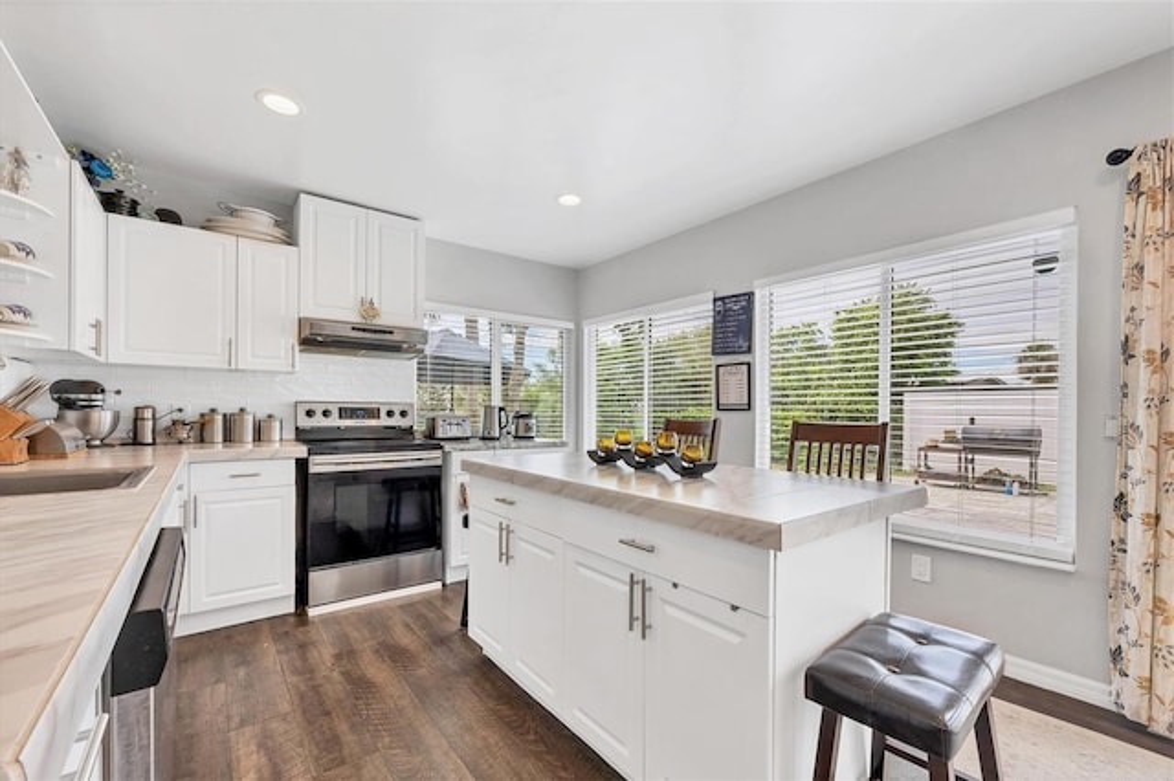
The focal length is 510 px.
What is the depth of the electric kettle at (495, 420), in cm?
419.9
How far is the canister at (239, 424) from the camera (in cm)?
315.2
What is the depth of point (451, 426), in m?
3.934
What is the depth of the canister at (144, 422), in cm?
288.1
